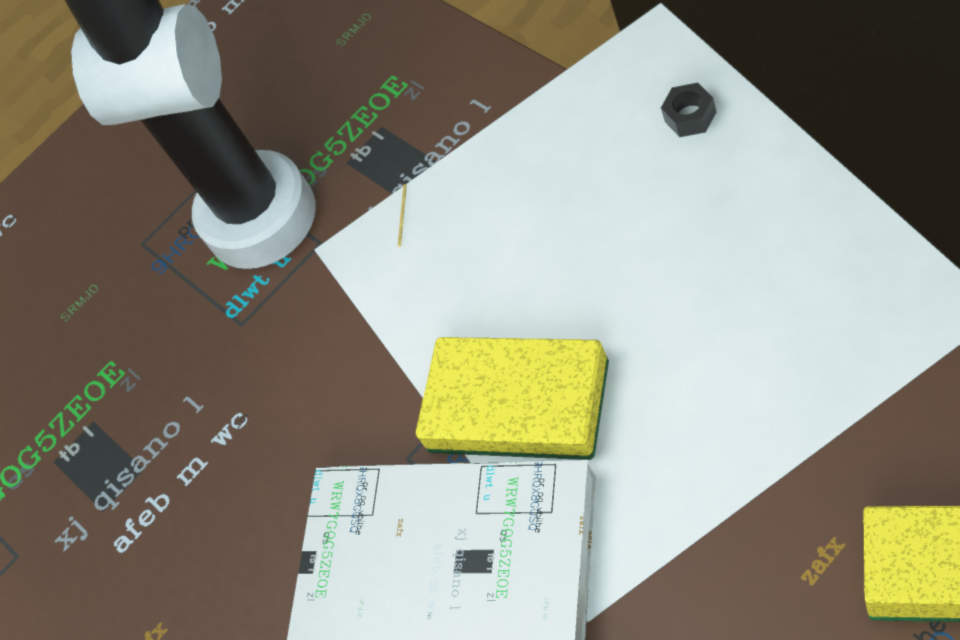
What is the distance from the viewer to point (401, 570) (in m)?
0.896

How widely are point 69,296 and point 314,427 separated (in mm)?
253

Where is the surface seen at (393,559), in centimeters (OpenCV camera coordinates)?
(-5.3, 14.7, 90.1)

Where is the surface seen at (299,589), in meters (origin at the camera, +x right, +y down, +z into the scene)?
(-0.112, 0.167, 0.909)

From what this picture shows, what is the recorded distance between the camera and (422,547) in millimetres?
900

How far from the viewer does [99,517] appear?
101.0 centimetres

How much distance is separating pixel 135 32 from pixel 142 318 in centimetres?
25.7

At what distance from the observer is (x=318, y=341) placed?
1.032m

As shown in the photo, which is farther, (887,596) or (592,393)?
(592,393)

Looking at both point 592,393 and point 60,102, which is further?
point 60,102

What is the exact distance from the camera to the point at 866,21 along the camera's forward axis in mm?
1356

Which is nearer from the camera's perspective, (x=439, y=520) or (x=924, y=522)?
(x=924, y=522)

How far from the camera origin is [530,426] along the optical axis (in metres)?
0.918

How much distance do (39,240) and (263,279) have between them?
0.210 meters

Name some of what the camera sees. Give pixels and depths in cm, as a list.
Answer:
- sponge (514, 397): 93.1 cm
- nut (684, 100): 103.5 cm

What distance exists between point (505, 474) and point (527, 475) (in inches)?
0.56

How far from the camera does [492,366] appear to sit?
94.8 centimetres

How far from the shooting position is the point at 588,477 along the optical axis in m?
0.906
